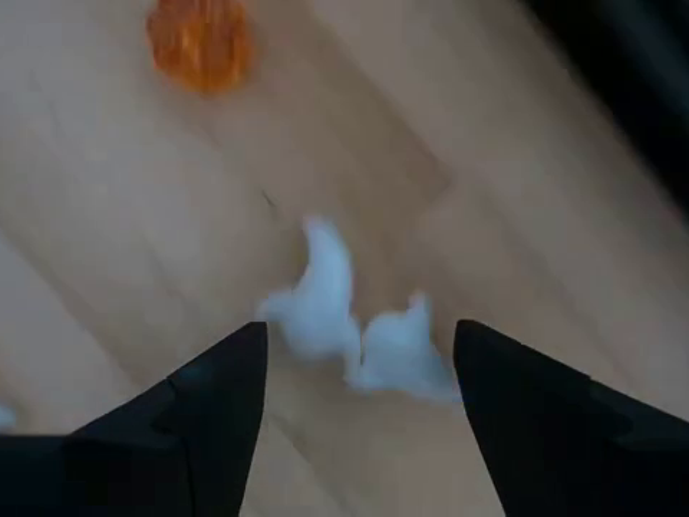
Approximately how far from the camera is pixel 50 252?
11.4 cm

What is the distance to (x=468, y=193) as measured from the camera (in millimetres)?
119

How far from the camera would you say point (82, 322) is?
0.12m

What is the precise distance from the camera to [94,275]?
0.376 ft

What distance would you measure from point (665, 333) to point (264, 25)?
0.421 ft

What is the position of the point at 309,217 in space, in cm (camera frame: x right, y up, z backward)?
(-0.9, 1.0, -11.7)

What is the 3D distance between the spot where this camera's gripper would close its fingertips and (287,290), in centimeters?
2.3

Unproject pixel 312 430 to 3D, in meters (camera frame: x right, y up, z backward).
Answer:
(-0.008, -0.044, -0.120)

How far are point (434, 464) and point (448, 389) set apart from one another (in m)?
0.02

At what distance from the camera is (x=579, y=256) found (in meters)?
0.12

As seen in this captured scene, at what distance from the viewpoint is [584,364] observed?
0.403 ft

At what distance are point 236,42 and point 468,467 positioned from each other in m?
0.12

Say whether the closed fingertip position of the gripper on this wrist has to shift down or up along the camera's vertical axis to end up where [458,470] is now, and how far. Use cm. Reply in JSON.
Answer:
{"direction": "down", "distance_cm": 3.6}

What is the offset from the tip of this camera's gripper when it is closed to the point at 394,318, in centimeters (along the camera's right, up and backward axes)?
(0.8, 0.4, -0.7)

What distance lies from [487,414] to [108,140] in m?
0.11

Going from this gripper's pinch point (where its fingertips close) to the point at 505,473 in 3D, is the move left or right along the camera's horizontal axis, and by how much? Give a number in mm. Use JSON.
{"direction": "right", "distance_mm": 24}

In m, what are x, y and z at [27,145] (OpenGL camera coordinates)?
(-0.080, 0.028, -0.112)

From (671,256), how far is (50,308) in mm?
159

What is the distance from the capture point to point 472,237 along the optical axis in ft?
0.39

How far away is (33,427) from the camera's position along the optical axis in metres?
0.12

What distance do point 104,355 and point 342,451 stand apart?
0.07m

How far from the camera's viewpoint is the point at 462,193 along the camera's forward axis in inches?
4.68
